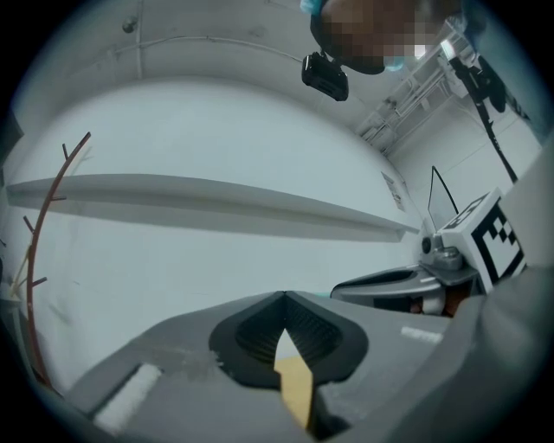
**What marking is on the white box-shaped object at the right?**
a black and white square marker pattern

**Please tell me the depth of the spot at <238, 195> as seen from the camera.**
55.6 cm

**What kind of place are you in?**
an indoor room with plain pale walls

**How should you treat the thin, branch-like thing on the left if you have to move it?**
grip it gently so it doesn't snap

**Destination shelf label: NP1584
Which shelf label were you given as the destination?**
The destination shelf label is NP1584.

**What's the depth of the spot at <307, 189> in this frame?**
62.3 cm

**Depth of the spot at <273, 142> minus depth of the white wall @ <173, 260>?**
25.5 cm

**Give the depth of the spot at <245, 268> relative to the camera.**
52.7 cm

